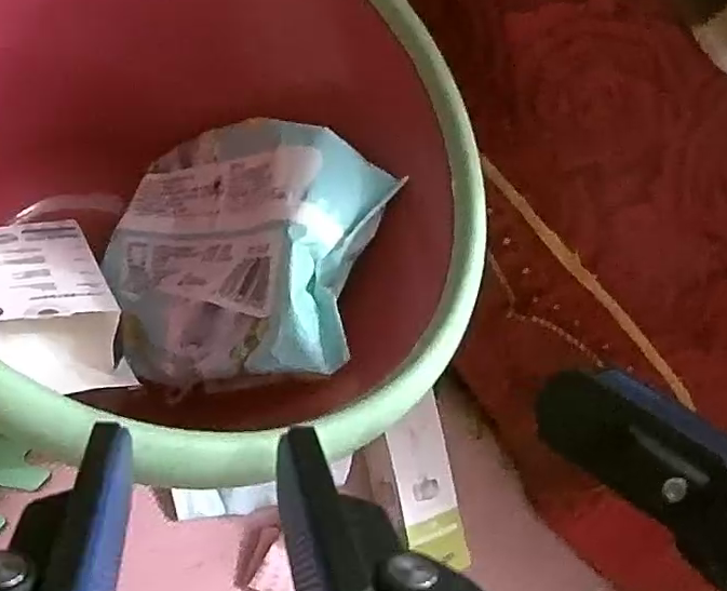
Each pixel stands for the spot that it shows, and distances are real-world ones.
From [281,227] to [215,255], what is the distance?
1.76 inches

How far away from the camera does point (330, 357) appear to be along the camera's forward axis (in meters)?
0.260

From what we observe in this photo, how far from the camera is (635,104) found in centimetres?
28.4

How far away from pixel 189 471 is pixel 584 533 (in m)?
0.476

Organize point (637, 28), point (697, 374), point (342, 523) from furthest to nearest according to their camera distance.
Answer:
point (697, 374) → point (637, 28) → point (342, 523)

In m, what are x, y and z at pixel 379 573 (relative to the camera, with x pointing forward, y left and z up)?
(0.081, -0.003, -0.036)

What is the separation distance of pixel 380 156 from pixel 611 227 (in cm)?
13.6

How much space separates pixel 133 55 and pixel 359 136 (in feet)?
0.403

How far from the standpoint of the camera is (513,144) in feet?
1.085

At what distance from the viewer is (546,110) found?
307mm

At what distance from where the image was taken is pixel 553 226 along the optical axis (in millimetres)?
357

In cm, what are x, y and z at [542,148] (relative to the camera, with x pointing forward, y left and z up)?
(32.4, -9.4, 7.2)

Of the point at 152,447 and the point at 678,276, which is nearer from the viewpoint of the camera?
the point at 152,447

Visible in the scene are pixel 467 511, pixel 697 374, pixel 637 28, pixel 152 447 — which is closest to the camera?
pixel 152 447

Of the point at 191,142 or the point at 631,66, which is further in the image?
the point at 191,142

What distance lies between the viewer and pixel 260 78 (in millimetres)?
315

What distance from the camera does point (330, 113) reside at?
30.9 centimetres

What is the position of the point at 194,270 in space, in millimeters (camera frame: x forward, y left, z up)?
(312, 81, 12)

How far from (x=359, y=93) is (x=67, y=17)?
0.143 metres

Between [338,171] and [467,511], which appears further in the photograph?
[467,511]

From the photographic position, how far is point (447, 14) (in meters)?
0.293

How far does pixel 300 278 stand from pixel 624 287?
20.3cm

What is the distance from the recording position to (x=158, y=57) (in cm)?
31.0
